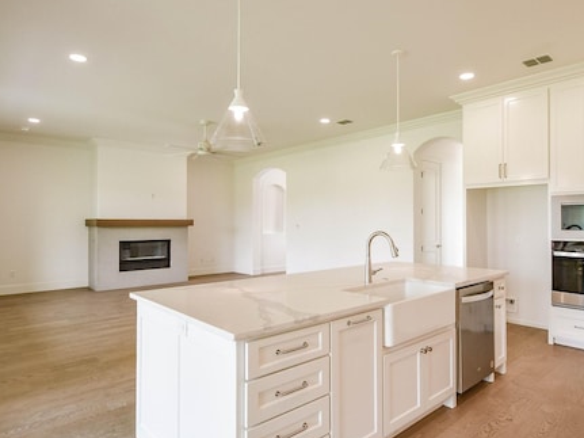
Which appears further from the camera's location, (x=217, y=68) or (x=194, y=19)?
(x=217, y=68)

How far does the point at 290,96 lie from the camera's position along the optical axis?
4673 millimetres

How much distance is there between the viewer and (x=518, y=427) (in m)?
2.42

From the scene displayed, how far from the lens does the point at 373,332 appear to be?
2102 mm

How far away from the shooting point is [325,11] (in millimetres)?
2744

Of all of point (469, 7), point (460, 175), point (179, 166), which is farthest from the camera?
point (179, 166)

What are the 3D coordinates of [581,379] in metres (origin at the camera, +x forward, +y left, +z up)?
(3.07, -2.36, -1.30)

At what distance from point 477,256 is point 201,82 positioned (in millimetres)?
3820

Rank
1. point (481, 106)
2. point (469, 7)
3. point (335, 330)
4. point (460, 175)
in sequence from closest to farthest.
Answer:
1. point (335, 330)
2. point (469, 7)
3. point (481, 106)
4. point (460, 175)

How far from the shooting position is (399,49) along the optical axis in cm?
331

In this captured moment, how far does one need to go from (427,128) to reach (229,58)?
10.0 feet

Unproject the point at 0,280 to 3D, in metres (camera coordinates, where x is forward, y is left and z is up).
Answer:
(7.14, 4.84, -1.02)

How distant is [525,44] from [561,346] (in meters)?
2.92

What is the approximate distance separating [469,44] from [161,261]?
682 cm

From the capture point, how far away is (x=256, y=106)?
5.07 m

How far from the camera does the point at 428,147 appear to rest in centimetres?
568

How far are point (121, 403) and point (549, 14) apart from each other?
4.12m

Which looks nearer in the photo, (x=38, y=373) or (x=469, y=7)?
(x=469, y=7)

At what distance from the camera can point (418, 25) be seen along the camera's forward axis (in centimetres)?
289

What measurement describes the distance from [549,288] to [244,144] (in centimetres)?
376

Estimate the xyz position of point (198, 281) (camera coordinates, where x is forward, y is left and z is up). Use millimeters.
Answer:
(8364, 1880, -1270)

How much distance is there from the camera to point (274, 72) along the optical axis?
154 inches
